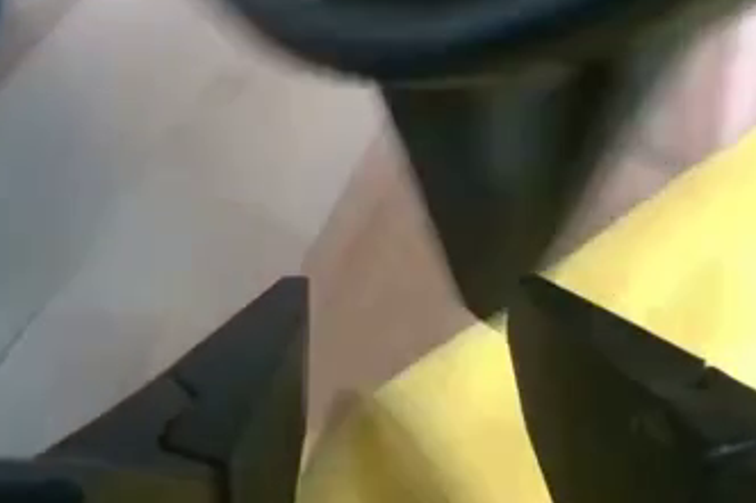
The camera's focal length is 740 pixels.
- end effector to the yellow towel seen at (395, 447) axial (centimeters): 2
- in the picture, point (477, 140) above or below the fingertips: above
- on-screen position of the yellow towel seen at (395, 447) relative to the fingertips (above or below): below
